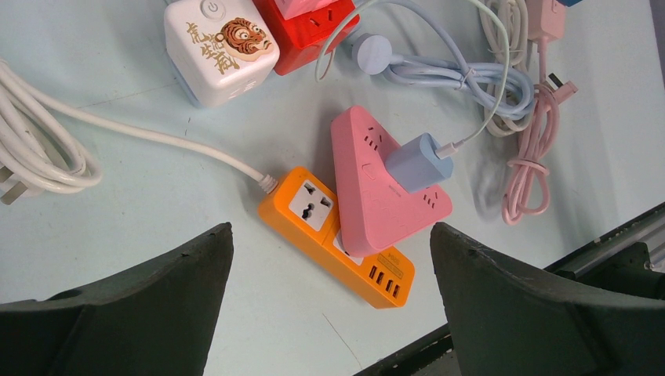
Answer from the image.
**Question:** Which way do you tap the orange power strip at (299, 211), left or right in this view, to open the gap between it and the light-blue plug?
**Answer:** left

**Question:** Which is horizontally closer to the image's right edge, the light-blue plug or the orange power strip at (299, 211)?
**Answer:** the light-blue plug

